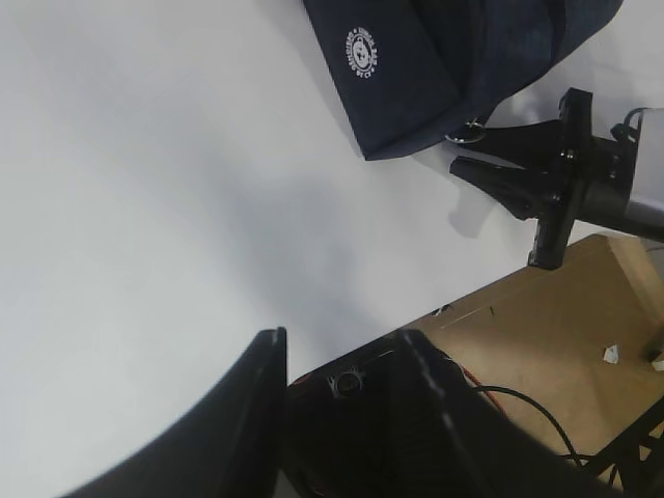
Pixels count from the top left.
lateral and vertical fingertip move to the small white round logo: 0.02 m to the right / 0.07 m up
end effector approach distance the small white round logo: 0.30 m
